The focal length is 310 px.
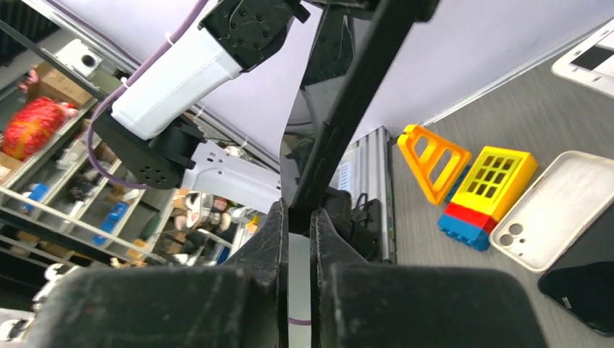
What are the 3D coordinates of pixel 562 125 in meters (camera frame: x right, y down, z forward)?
(0.344, -0.067, 0.419)

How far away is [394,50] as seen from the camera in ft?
0.297

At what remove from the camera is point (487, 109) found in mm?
533

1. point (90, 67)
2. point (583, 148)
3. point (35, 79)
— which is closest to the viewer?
point (583, 148)

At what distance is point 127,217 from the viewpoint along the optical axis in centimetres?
323.1

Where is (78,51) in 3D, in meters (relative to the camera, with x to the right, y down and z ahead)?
(-0.495, -0.266, 0.666)

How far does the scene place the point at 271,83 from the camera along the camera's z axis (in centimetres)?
69.2

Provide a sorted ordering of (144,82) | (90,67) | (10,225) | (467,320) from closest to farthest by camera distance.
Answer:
1. (467,320)
2. (144,82)
3. (90,67)
4. (10,225)

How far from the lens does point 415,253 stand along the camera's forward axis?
0.486 meters

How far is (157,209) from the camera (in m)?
3.518

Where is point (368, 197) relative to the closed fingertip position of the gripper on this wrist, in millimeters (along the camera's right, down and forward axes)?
(125, 29, 487)

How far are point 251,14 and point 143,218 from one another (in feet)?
12.142

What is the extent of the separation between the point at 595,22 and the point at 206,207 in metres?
2.754

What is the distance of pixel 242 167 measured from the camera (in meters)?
0.446

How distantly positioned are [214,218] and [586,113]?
2.752 meters

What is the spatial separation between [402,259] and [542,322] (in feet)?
0.659

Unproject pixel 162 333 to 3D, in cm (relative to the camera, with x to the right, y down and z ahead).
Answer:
(-1.4, 1.5, 3.0)

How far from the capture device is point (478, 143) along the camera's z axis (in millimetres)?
509

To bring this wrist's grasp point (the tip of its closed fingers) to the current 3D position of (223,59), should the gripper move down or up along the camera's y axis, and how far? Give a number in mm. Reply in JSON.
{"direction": "up", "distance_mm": 121}

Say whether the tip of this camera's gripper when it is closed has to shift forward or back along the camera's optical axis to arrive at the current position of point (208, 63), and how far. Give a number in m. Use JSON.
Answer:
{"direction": "forward", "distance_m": 0.139}

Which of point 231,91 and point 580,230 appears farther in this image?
point 231,91

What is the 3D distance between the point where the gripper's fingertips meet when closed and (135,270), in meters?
0.117

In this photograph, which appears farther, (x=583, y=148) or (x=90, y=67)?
(x=90, y=67)

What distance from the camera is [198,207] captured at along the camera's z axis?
278.4 cm

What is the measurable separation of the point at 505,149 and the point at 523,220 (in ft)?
0.325

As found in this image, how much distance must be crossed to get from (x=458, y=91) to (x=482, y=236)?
0.369 meters

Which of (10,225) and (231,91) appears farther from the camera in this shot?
(10,225)
